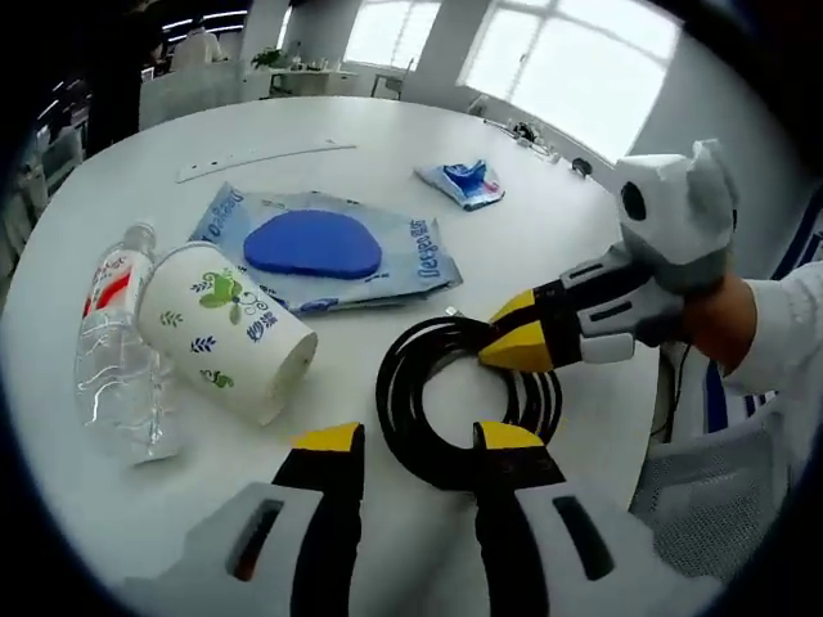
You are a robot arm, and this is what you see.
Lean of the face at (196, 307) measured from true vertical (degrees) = 74
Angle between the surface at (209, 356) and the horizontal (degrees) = 40
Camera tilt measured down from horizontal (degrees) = 48
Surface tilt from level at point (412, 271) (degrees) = 21
